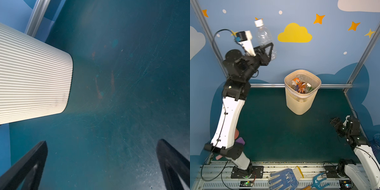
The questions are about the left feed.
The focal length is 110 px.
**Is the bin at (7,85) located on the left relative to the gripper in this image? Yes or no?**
Yes

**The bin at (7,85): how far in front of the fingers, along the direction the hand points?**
~141 mm

